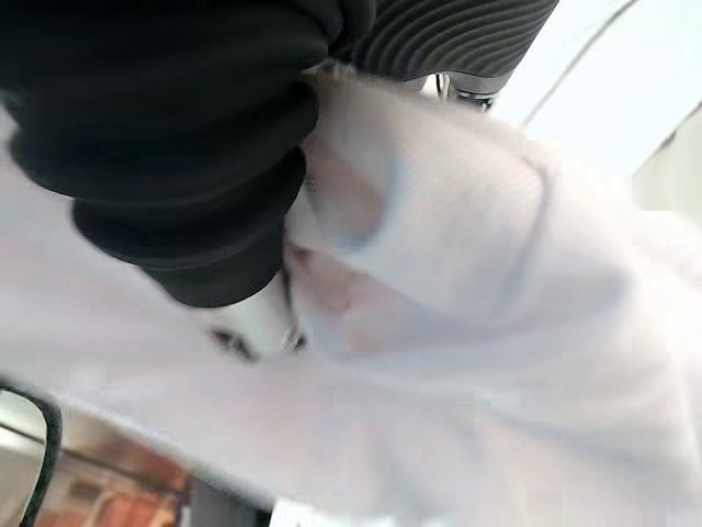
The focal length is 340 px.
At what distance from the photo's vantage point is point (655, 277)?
0.09 meters

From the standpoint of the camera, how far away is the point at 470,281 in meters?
0.08

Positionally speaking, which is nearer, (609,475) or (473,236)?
(473,236)

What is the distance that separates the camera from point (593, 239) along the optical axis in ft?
0.26

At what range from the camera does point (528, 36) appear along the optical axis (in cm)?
8.5

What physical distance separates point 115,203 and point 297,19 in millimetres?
41

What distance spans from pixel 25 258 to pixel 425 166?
0.466 feet

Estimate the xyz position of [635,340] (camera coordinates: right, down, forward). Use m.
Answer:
(0.074, 0.015, 0.085)

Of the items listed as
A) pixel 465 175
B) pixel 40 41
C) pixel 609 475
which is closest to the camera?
pixel 40 41

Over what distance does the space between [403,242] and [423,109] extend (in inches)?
1.14

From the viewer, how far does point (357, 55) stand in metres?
0.07

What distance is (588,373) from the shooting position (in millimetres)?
90

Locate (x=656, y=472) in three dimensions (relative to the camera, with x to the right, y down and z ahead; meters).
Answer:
(0.098, 0.060, 0.105)

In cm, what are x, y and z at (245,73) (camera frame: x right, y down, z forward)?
(-1.3, -2.8, 4.7)

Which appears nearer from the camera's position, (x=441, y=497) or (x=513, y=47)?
(x=513, y=47)

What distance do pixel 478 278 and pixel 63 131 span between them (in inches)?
3.30

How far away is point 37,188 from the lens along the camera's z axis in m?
0.12

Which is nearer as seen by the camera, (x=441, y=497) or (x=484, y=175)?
(x=484, y=175)

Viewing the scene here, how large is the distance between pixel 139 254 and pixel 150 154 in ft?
0.08

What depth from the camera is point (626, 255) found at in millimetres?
82

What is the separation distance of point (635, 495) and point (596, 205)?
0.329 feet

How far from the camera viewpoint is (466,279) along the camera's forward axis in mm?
83

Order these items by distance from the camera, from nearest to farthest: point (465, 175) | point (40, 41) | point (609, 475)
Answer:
point (40, 41) → point (465, 175) → point (609, 475)
